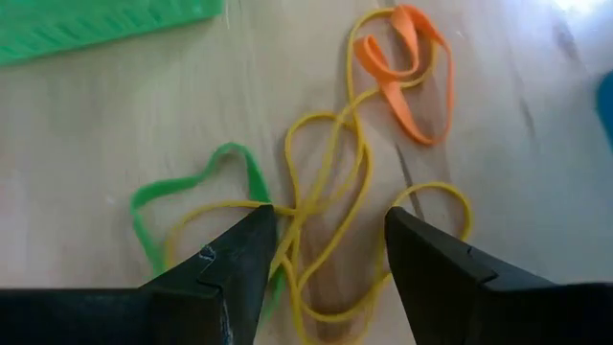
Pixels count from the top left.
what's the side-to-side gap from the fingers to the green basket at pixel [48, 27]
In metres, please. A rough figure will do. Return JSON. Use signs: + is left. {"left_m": 0.09}
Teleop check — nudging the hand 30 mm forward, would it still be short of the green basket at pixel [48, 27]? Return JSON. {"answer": false}
